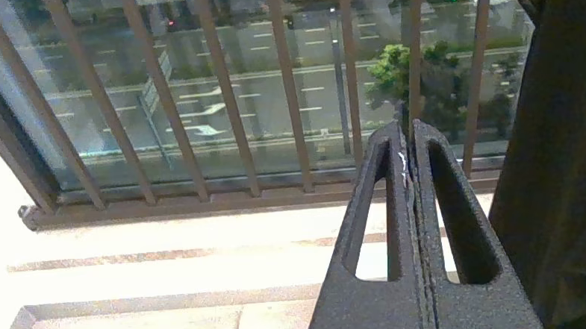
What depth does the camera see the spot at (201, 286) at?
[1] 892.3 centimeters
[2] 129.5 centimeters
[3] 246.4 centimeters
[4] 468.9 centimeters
[2] 129.5 centimeters
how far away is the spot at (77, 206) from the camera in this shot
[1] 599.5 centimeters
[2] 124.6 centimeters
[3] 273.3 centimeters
[2] 124.6 centimeters
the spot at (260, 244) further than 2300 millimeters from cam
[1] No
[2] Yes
[1] No
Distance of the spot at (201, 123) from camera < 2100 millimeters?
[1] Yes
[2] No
[1] Yes
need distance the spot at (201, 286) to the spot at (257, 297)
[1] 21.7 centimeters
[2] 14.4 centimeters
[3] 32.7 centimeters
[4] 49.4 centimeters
[2] 14.4 centimeters
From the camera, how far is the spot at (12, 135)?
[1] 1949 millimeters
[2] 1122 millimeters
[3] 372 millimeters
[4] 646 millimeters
[2] 1122 millimeters
